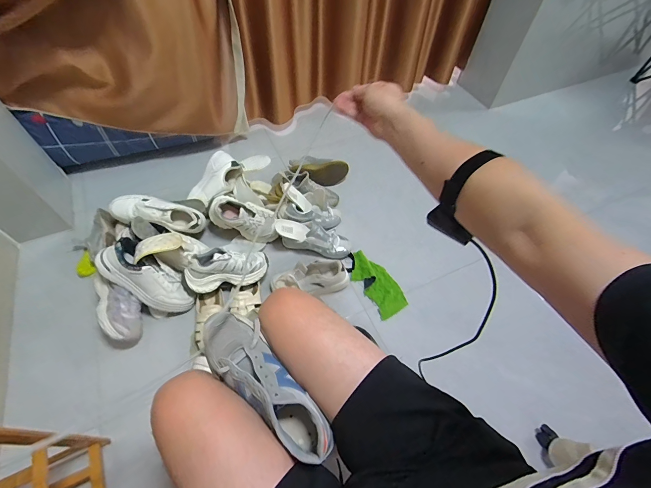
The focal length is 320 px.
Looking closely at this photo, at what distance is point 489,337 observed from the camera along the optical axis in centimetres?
98.7

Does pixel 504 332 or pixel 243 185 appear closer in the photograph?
pixel 504 332

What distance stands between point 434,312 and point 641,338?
2.780ft

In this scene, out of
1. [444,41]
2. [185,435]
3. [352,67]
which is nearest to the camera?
[185,435]

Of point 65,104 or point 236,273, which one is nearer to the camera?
point 236,273

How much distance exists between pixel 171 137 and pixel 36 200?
0.527 metres

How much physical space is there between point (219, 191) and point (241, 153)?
1.333 feet

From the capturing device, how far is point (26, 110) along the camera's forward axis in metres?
1.108

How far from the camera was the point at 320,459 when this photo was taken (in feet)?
1.454

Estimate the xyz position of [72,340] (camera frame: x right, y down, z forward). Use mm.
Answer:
(-786, 300, 1000)

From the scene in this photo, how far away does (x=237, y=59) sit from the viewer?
48.03 inches

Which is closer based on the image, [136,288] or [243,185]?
[136,288]

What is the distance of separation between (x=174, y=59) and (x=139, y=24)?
0.129 m

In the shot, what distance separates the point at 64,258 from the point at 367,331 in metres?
1.079

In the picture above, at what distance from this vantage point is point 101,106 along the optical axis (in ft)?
3.827

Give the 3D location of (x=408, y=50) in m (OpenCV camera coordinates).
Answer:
(0.417, -0.969, 1.612)

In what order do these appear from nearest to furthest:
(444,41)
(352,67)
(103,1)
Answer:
(103,1), (352,67), (444,41)

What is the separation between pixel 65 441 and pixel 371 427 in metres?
0.753

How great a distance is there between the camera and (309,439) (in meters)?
0.526

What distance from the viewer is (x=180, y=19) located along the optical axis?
0.990 metres

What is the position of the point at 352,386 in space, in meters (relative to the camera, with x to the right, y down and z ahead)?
(0.042, 0.217, 0.492)

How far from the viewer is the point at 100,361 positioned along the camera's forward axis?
0.984 metres

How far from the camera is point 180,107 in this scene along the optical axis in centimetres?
122.8
